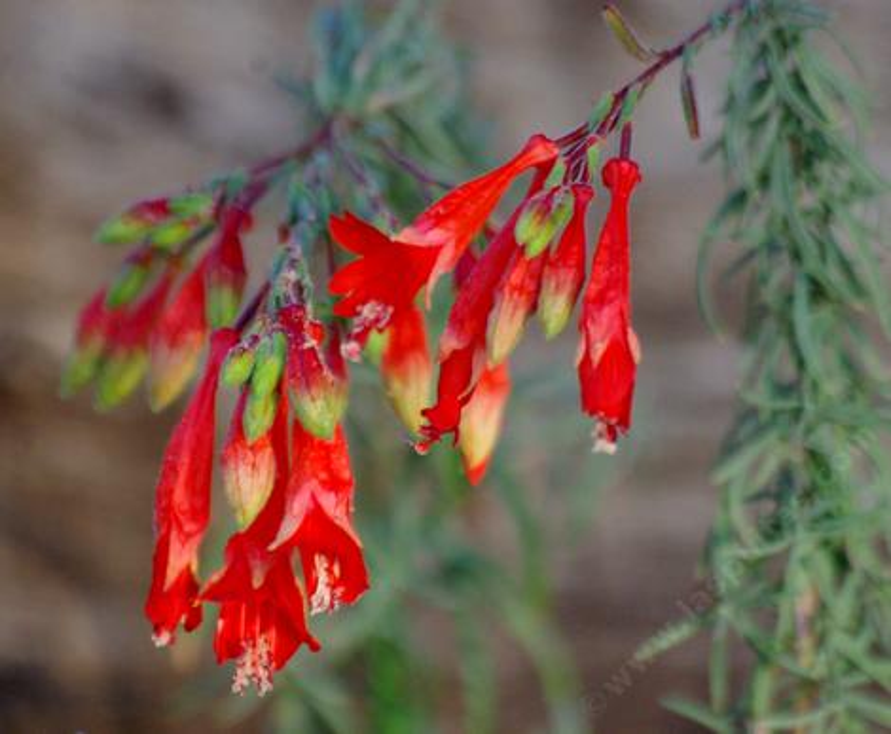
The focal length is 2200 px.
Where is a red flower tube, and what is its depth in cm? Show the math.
Location: (184, 503)
Edges: (162, 643), (215, 332)
Apparent size = √((215 - 162)² + (643 - 332)²) = 315 px
True size ≈ 3.2 cm
Distance = focal length × true size / apparent size = 2200 × 3.2 / 315 = 22.3 cm
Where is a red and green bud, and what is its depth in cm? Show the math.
Location: (565, 268)
Edges: (548, 338), (586, 184)
Apparent size = √((586 - 548)² + (338 - 184)²) = 159 px
True size ≈ 1.5 cm
Distance = focal length × true size / apparent size = 2200 × 1.5 / 159 = 20.8 cm
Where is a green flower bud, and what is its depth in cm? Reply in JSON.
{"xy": [268, 363], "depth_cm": 21.2}
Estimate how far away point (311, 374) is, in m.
0.213
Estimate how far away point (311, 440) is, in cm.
21.8
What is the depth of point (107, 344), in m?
0.254
